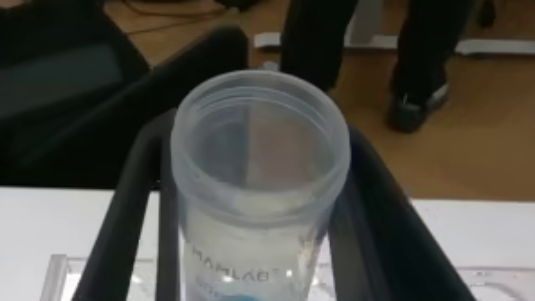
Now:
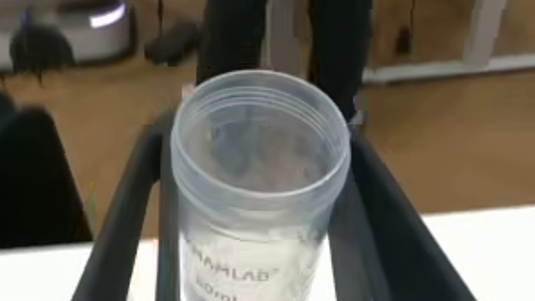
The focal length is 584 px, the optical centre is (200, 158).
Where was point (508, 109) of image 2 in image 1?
out of view
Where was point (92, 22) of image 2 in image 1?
out of view
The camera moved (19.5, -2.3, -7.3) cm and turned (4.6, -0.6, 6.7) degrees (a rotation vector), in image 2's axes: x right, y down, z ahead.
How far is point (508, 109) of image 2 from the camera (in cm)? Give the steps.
In image 1: out of view, so can't triangulate
Depth by eye ≈ 161.4 cm
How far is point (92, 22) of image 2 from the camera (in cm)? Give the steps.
In image 1: out of view, so can't triangulate
Depth by eye ≈ 185.8 cm
